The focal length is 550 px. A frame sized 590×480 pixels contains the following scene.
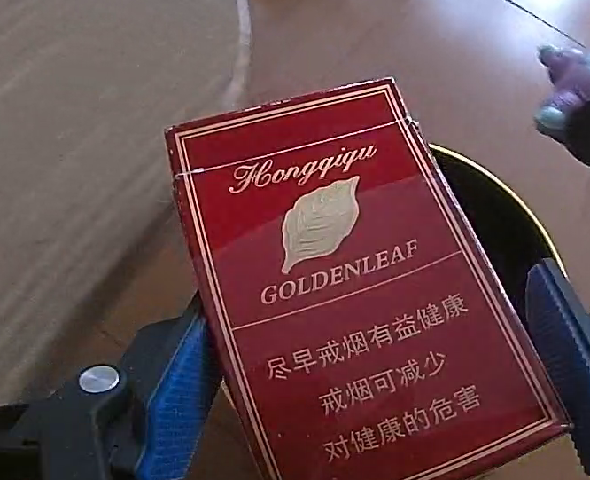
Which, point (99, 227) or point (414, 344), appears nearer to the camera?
point (414, 344)

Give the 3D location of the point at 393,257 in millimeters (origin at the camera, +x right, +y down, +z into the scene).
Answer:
(19, 4, 103)

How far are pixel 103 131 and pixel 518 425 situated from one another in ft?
0.43

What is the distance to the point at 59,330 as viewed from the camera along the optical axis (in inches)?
5.05

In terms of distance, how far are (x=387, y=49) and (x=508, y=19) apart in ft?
0.79

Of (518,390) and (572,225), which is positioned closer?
(518,390)

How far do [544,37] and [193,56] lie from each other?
0.81 metres

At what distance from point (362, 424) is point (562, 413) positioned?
3.6 centimetres

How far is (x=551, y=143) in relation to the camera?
0.70 metres

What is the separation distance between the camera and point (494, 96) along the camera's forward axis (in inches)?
28.46

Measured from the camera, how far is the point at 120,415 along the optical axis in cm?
8.0

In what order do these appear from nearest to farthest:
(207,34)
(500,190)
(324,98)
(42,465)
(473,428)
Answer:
(42,465)
(473,428)
(324,98)
(207,34)
(500,190)

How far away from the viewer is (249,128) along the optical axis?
116 millimetres

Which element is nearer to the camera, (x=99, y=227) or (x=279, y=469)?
(x=279, y=469)

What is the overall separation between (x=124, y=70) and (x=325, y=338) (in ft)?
0.36

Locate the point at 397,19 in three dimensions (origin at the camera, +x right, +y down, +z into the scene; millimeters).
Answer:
(152, -333, 768)

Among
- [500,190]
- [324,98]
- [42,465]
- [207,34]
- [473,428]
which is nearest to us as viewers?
[42,465]

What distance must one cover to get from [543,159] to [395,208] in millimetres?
667

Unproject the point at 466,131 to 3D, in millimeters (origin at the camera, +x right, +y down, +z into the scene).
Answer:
(229, -142, 693)

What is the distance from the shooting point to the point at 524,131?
0.70 m

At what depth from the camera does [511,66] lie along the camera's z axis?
75.0 centimetres

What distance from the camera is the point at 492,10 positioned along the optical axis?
799mm

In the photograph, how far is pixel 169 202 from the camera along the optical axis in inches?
5.69
